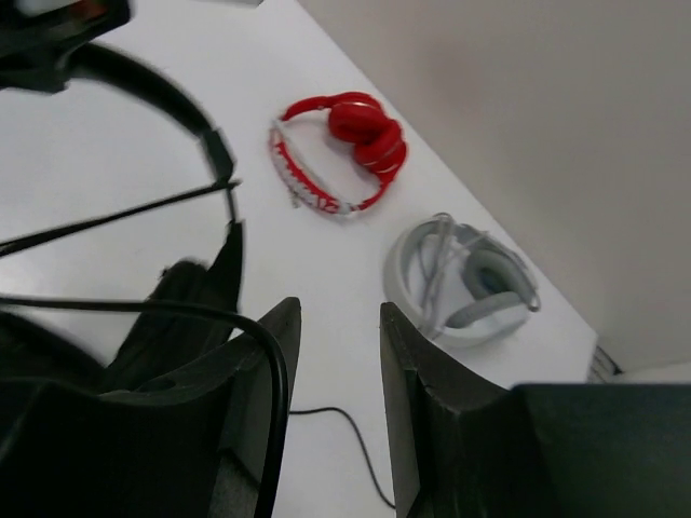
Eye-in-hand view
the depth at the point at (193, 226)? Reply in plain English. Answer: About 483 mm from the camera.
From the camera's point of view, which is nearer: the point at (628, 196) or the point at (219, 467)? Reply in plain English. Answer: The nearer one is the point at (219, 467).
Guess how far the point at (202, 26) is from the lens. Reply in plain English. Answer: Roughly 608 mm.
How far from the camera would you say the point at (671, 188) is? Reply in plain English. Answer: Somewhere near 587 mm.
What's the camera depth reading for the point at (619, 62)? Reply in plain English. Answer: Roughly 538 mm.
